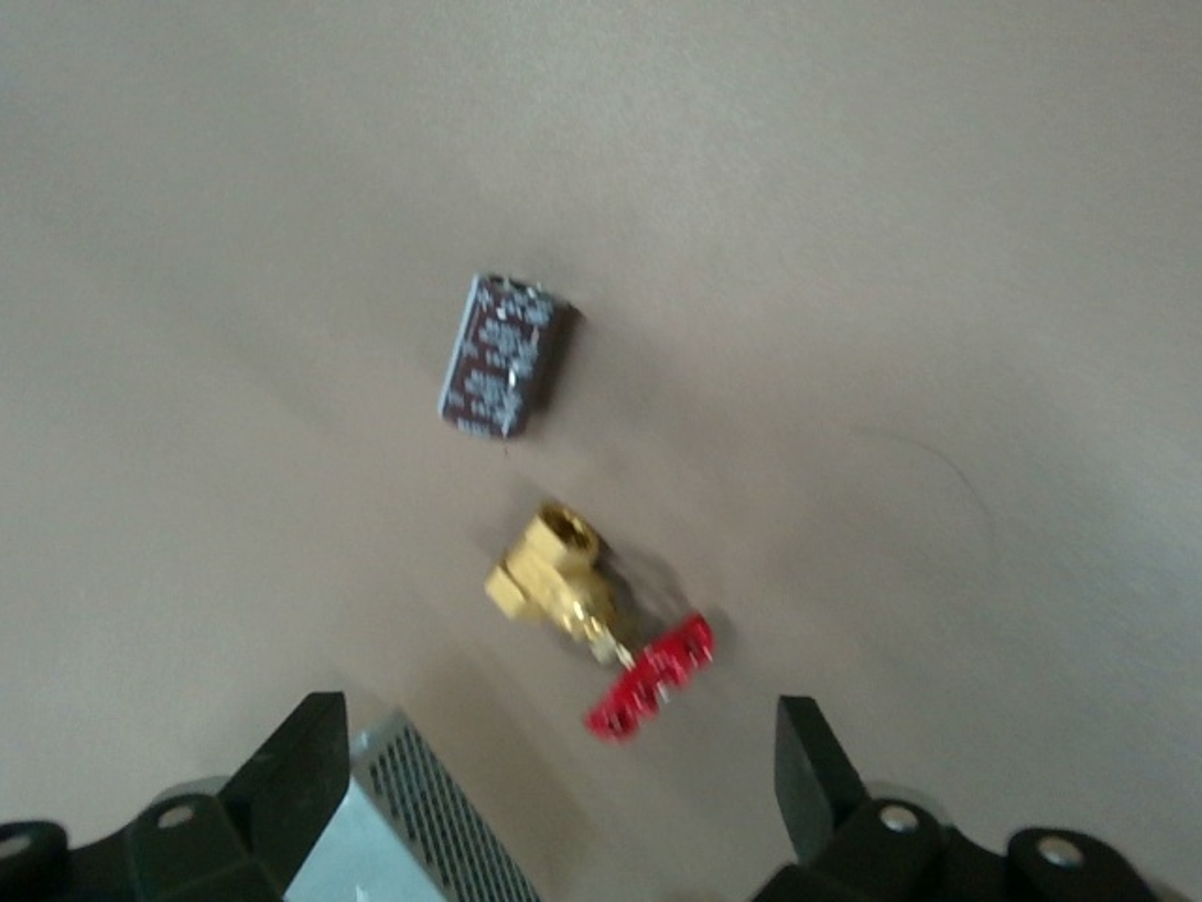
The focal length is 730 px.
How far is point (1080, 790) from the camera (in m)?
0.236
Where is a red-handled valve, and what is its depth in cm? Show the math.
Pixel: (665, 666)
Opposite edges: (594, 734), (708, 624)
Span in pixels = √((708 − 594)² + (734 − 624)²) = 158 px
Real span ≈ 4.8 cm
Depth = focal length × real span / span in pixels = 730 × 4.8 / 158 = 22.2 cm
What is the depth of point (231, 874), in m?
0.087
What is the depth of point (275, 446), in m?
0.278
